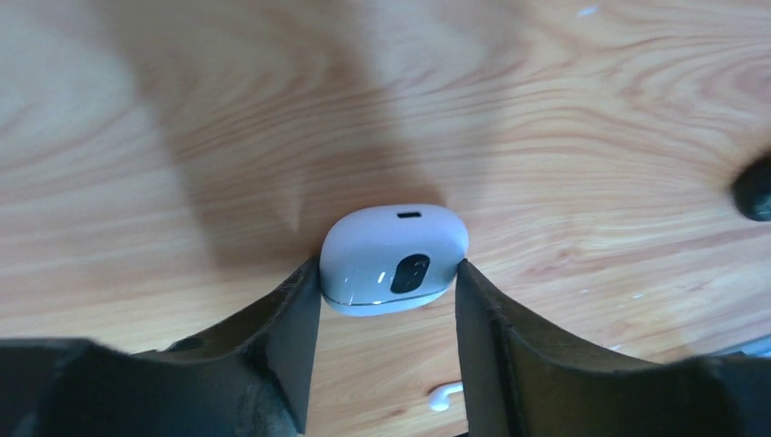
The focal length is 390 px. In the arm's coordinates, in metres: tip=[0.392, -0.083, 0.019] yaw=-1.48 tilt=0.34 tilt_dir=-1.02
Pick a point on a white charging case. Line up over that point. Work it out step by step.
White charging case: at (395, 248)
Where the gripper would land: (388, 268)
Gap right in the picture ≈ 0.000 m
Gap up in the picture ≈ 0.018 m
Picture right, in the arm's axes = (cos(yaw), sin(yaw)) = (cos(-1.48), sin(-1.48)) = (0.091, -0.996)
Picture up, in the arm's axes = (-sin(yaw), cos(yaw)) = (0.996, 0.091)
Move = gap right × picture right + gap up × picture up = 0.000 × (0.091, -0.996) + 0.018 × (0.996, 0.091) = (0.018, 0.002) m
New position = tip + move = (0.392, -0.083) + (0.018, 0.002) = (0.410, -0.081) m
Length of the move = √(0.018² + 0.002²) = 0.018 m
Already lined up (within 0.02 m)? 0.018 < 0.02, so yes
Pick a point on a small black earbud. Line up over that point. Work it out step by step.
Small black earbud: at (750, 188)
Where the gripper would land: (388, 268)
Gap right in the picture ≈ 0.195 m
Gap up in the picture ≈ -0.006 m (measured in the arm's xy plane; from this camera angle, the point appears above the landing spot)
Picture right, in the arm's axes = (cos(yaw), sin(yaw)) = (cos(-1.48), sin(-1.48)) = (0.091, -0.996)
Picture up, in the arm's axes = (-sin(yaw), cos(yaw)) = (0.996, 0.091)
Move = gap right × picture right + gap up × picture up = 0.195 × (0.091, -0.996) + (-0.006) × (0.996, 0.091) = (0.012, -0.195) m
New position = tip + move = (0.392, -0.083) + (0.012, -0.195) = (0.404, -0.278) m
Length of the move = √(0.012² + (-0.195)²) = 0.195 m
Already lined up (within 0.02 m)? 0.195 ≥ 0.02, so no
